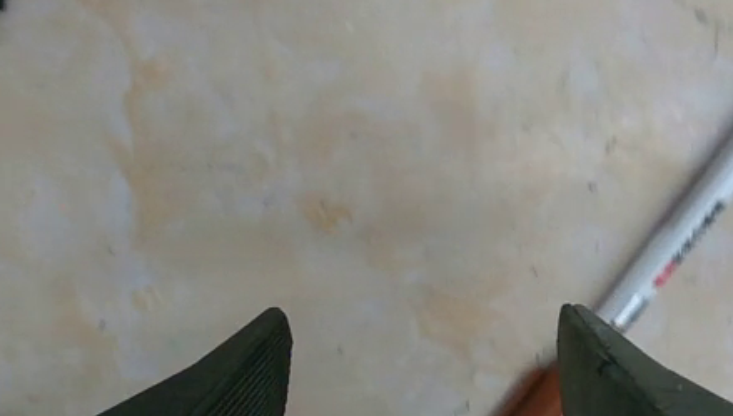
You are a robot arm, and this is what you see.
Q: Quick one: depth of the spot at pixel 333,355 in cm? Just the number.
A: 21.3
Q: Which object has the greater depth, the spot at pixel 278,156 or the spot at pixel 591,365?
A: spot at pixel 278,156
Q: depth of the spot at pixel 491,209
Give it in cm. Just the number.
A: 20.5
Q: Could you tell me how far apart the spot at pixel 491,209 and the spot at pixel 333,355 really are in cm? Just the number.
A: 6.3
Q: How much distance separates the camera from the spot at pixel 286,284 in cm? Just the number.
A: 21.0
